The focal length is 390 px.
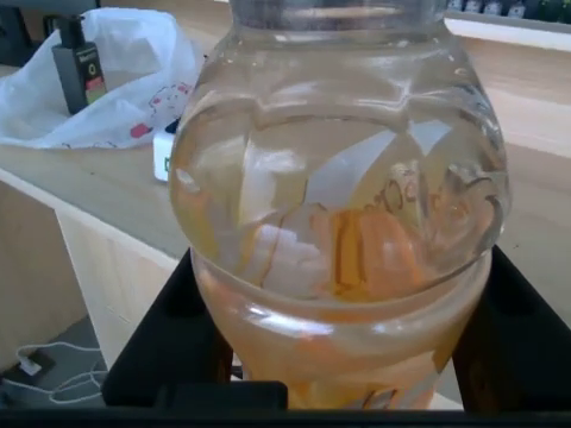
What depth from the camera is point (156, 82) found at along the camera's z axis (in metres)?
0.56

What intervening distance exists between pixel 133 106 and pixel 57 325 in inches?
51.83

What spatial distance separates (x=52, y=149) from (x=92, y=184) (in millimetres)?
122

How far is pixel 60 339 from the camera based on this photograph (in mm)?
1552

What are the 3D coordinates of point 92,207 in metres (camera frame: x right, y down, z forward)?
(-0.210, -0.007, 0.437)

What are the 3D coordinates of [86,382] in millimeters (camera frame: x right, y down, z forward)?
(-704, 597, 1416)

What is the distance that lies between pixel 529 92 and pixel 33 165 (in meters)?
0.69

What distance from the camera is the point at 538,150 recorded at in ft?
1.92

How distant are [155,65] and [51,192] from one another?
0.36m

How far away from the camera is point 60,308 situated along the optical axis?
4.953ft

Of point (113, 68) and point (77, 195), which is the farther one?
point (113, 68)

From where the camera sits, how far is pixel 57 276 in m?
1.46

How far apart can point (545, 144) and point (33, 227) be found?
145.5 cm

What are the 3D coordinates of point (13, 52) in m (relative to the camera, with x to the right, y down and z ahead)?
(-0.674, -0.402, 1.003)

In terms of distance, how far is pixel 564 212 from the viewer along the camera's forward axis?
431 mm

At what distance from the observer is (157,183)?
47.5 cm

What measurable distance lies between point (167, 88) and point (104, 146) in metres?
0.12

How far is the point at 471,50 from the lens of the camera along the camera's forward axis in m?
0.57

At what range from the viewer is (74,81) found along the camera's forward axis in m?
0.65
